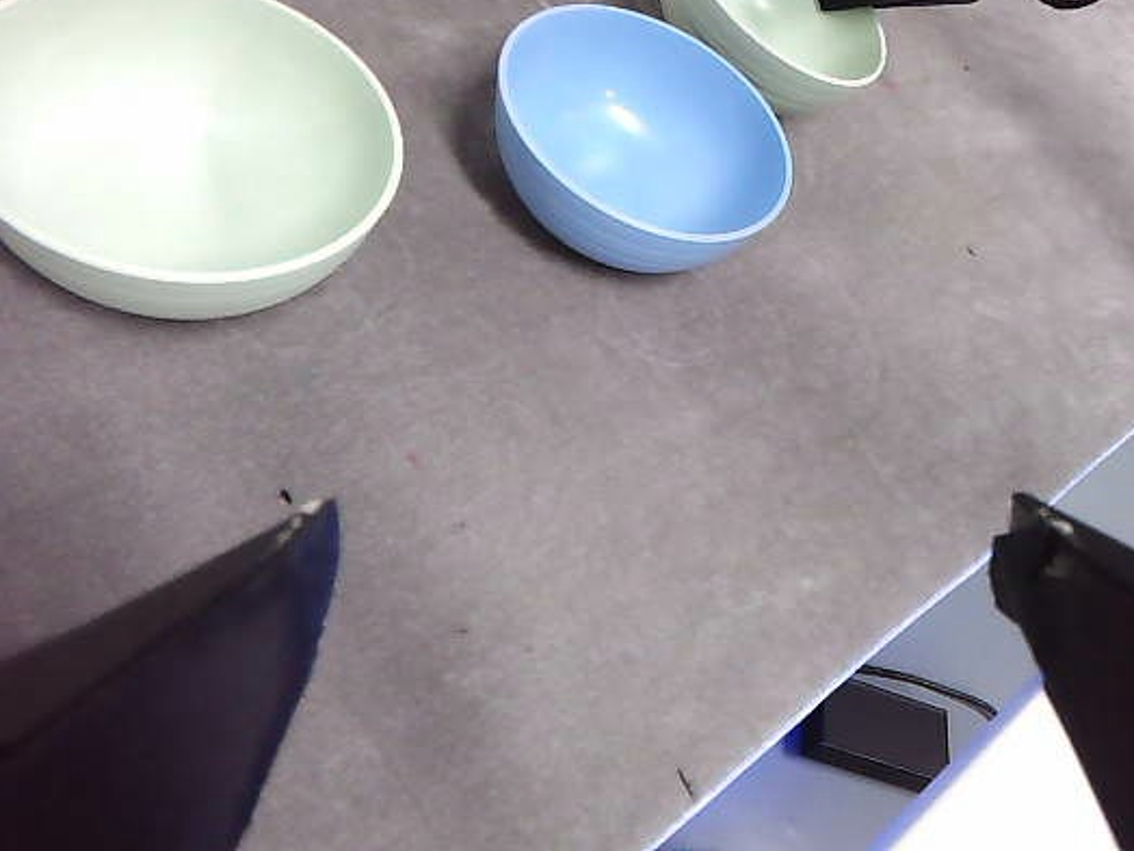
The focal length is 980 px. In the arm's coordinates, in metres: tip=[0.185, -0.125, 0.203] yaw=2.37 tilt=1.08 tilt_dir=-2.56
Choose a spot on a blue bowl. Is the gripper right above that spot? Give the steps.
Blue bowl: at (641, 137)
Where the gripper would land: (403, 849)
Offset right in the image: about 0.060 m
Offset up in the image: about 0.316 m
Image right, in the arm's axes = (cos(yaw), sin(yaw)) = (cos(2.37), sin(2.37)) = (-0.717, 0.697)
Image up, in the arm's axes = (-sin(yaw), cos(yaw)) = (-0.697, -0.717)
Move = offset right * image right + offset up * image up = 0.060 * (-0.717, 0.697) + 0.316 * (-0.697, -0.717) = (-0.263, -0.185) m
New position = tip + move = (0.185, -0.125) + (-0.263, -0.185) = (-0.078, -0.310) m
Distance to move = sqrt((-0.263)^2 + (-0.185)^2) = 0.322 m
Lined up (within 0.02 m)? 0.322 >= 0.02, so no
